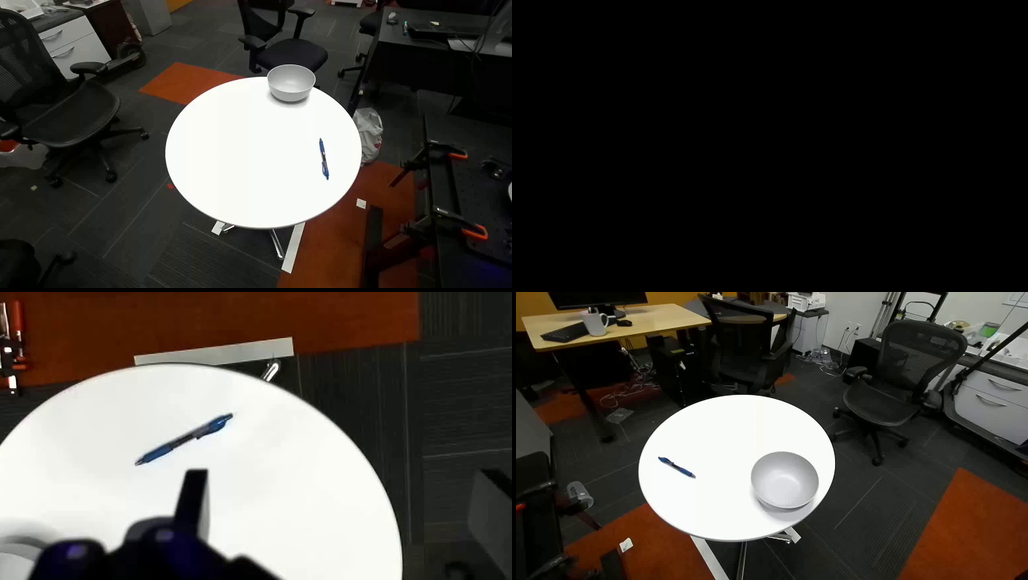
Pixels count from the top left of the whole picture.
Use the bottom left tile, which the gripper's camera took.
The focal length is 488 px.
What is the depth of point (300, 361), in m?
1.394
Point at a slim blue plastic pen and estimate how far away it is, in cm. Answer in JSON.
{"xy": [185, 439], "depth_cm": 62.6}
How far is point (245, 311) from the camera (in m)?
1.339
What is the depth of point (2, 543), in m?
0.665
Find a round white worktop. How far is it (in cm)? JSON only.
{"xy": [51, 470], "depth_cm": 63.7}
